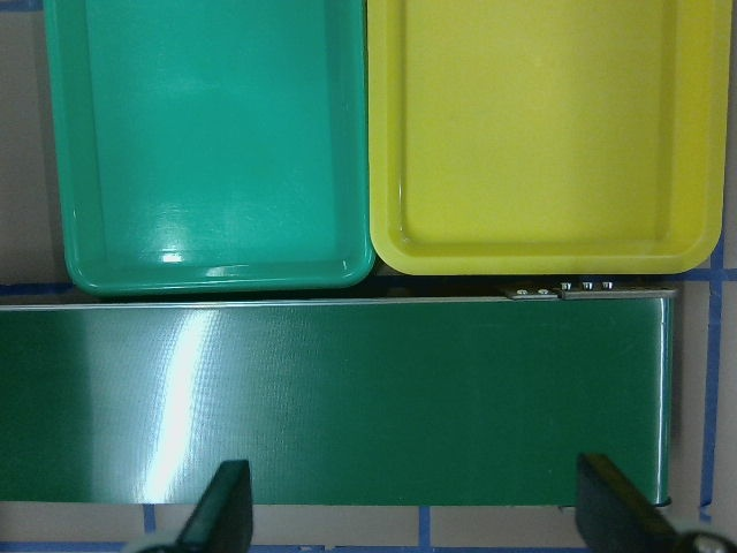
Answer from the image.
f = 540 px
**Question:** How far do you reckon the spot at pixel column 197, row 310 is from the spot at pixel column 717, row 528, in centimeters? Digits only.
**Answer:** 46.8

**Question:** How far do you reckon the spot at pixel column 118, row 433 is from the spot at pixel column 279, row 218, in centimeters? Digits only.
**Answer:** 20.7

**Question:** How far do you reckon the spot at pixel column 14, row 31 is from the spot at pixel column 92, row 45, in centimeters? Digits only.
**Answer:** 7.3

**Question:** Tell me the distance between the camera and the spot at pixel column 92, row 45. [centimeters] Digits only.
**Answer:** 44.1

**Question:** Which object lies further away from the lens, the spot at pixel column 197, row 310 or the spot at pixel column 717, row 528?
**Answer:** spot at pixel column 717, row 528

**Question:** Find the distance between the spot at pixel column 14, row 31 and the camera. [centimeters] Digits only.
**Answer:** 44.7

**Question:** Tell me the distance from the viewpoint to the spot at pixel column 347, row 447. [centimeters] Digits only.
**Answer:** 39.3

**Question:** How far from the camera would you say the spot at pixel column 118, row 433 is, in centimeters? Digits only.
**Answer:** 40.3

